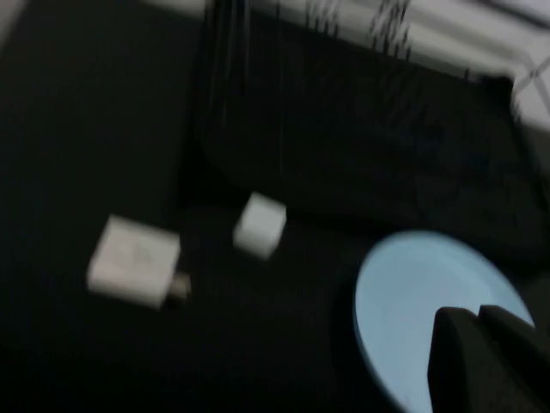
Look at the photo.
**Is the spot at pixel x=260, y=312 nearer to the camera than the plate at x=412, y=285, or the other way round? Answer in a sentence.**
The plate at x=412, y=285 and the spot at pixel x=260, y=312 differ in depth, and the closer of them is the spot at pixel x=260, y=312.

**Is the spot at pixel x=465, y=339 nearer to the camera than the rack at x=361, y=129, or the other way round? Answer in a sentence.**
The rack at x=361, y=129 and the spot at pixel x=465, y=339 differ in depth, and the closer of them is the spot at pixel x=465, y=339.

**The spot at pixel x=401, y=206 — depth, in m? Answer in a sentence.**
Along the camera's viewing axis, the spot at pixel x=401, y=206 is 0.566 meters out.

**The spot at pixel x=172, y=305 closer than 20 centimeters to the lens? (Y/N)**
N

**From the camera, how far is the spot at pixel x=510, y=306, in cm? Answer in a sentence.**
Along the camera's viewing axis, the spot at pixel x=510, y=306 is 53.1 centimeters out.

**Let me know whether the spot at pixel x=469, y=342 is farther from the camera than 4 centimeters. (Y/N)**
Y

